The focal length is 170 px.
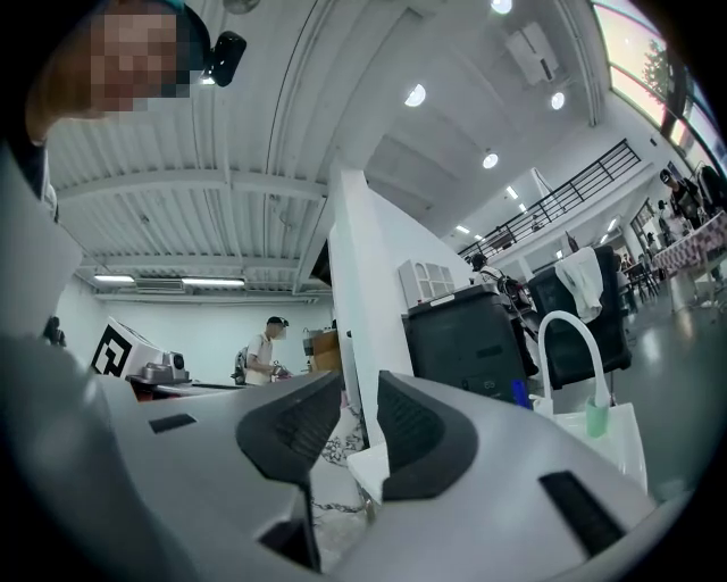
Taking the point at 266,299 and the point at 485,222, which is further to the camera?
the point at 485,222

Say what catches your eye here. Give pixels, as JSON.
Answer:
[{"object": "green cup", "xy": [596, 418]}]

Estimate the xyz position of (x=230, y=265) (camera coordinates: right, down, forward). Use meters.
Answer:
(-2.370, -0.388, 2.573)

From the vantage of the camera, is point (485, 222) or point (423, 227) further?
point (485, 222)

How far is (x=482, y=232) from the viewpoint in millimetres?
5363

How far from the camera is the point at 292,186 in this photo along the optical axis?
5.181 ft

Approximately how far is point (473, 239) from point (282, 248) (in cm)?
638.3

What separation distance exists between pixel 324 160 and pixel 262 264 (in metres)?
2.144

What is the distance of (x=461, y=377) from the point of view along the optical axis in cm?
73.2

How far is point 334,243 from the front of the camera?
6.989ft

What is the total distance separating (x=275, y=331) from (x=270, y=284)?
8.321 ft

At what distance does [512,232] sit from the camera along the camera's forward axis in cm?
424.6

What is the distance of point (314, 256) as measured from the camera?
2.742 metres

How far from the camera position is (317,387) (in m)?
0.084

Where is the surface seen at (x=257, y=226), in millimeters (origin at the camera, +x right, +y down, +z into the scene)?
(-1541, -873, 2169)

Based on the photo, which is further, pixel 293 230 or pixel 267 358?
pixel 293 230

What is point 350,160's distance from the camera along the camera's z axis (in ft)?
4.383

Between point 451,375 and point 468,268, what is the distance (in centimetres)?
346.9
